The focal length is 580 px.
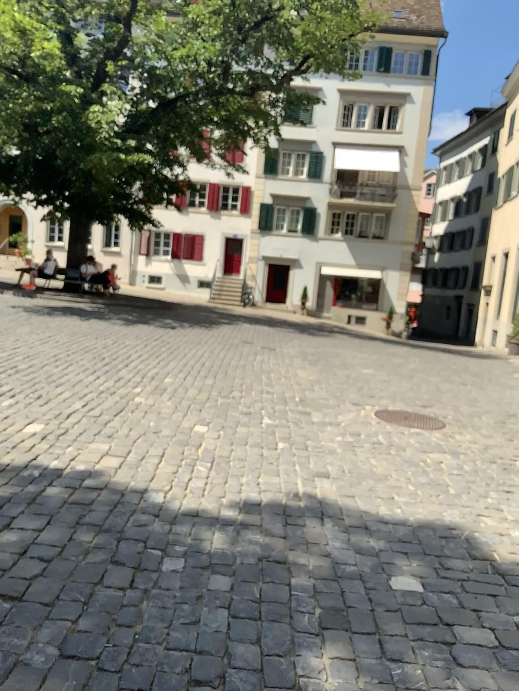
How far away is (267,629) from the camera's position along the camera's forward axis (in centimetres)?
248

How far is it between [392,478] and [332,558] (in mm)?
1461

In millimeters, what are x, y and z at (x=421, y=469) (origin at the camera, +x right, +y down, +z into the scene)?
(1298, 1019, 4703)

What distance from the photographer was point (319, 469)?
447 centimetres

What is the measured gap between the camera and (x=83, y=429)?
187 inches

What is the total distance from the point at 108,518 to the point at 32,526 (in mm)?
404

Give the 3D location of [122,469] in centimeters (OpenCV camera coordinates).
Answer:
(-97, 88, 405)

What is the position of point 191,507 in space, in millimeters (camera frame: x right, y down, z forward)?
(-423, 1012, 3596)

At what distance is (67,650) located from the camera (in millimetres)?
2207

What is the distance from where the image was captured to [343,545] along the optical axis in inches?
131

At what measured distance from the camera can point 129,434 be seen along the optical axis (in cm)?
479

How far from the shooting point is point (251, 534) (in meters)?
3.33

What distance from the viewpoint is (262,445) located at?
4.90 metres

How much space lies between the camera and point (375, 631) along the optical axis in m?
2.56

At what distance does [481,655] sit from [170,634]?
130cm

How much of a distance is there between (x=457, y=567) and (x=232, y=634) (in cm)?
143
